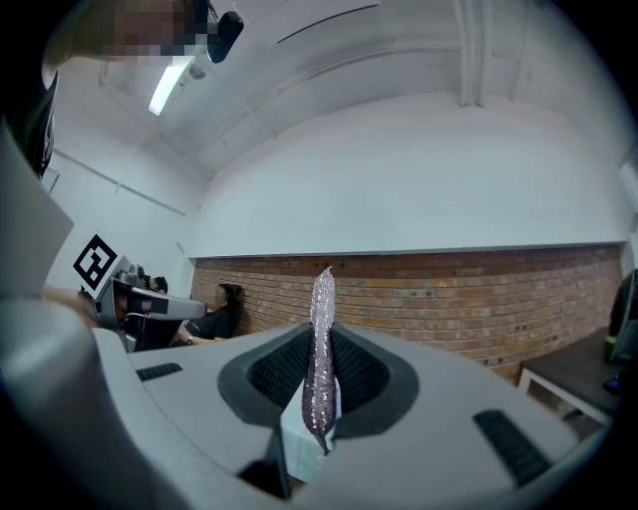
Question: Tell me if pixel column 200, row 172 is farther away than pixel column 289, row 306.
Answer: yes

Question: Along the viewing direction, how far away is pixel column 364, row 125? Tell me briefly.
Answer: The camera sees pixel column 364, row 125 at a depth of 1.10 m.

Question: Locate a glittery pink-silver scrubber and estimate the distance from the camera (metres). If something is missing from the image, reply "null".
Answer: column 322, row 354, 0.10 m

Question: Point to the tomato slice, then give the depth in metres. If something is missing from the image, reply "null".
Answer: null

